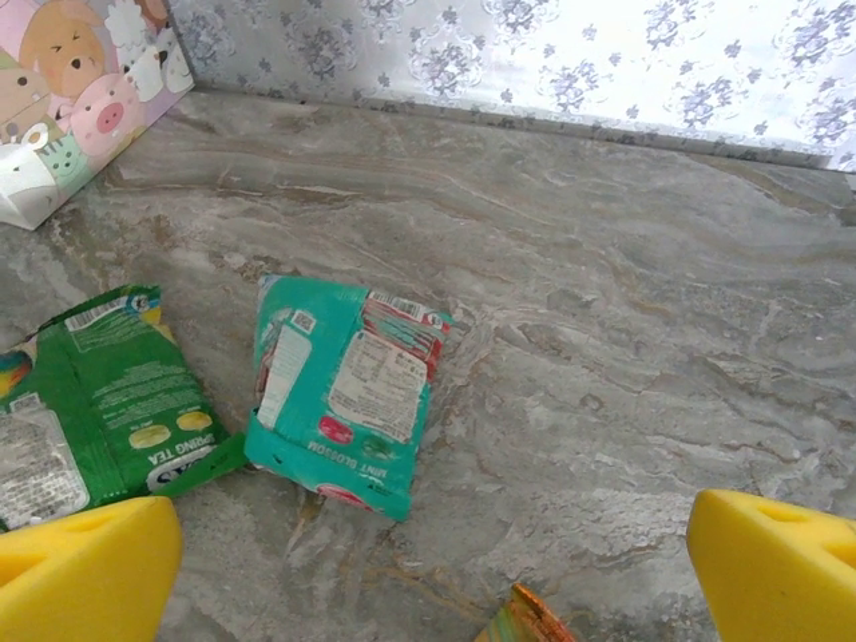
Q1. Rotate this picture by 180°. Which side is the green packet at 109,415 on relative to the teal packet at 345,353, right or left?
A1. right

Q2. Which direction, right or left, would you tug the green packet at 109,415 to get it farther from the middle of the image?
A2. left

